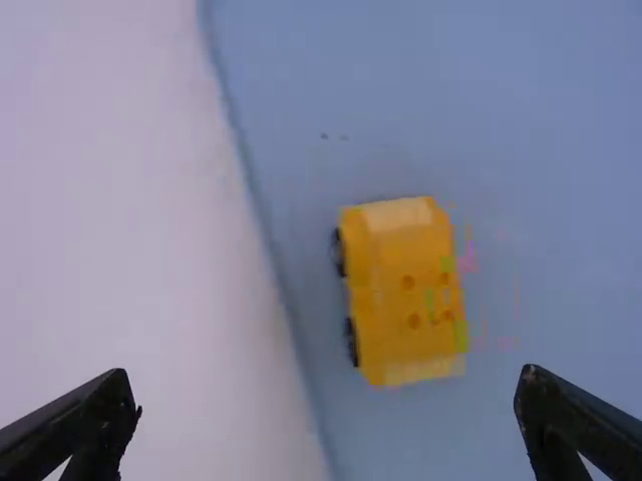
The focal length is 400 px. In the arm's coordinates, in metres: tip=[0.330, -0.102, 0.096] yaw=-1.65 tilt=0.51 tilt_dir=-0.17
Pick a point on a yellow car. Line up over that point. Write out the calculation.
Yellow car: pixel (393, 246)
Where the gripper would land: (314, 318)
Gap right in the picture ≈ 0.038 m
Gap up in the picture ≈ 0.039 m
Picture right, in the arm's axes = (cos(yaw), sin(yaw)) = (cos(-1.65), sin(-1.65)) = (-0.079, -0.997)
Picture up, in the arm's axes = (-sin(yaw), cos(yaw)) = (0.997, -0.079)
Move = gap right · picture right + gap up · picture up = 0.038 · (-0.079, -0.997) + 0.039 · (0.997, -0.079) = (0.036, -0.041) m
Goal = tip + move = (0.330, -0.102) + (0.036, -0.041) = (0.366, -0.143) m
Length of the move = √(0.036² + (-0.041)²) = 0.055 m
Lined up before the move (within 0.02 m)? 0.055 ≥ 0.02, so no
